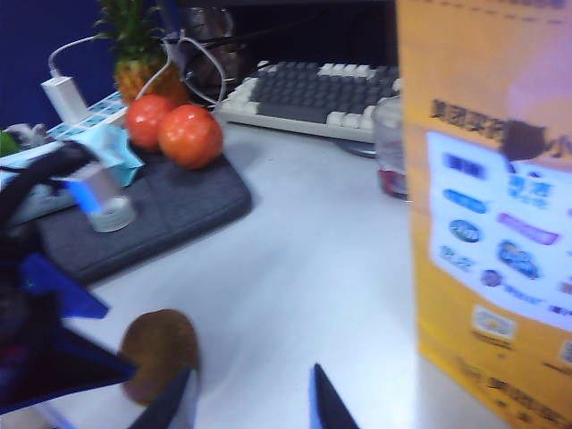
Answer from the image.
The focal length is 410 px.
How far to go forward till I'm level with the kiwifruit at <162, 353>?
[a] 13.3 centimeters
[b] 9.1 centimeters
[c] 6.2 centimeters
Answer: [a] 13.3 centimeters
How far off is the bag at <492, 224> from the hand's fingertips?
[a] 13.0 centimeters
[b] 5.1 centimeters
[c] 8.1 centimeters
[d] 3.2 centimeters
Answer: [a] 13.0 centimeters
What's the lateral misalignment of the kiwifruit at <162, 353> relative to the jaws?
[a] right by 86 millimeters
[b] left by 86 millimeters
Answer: [b] left by 86 millimeters
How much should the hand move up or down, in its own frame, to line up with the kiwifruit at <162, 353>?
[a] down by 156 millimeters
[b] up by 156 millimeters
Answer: [a] down by 156 millimeters
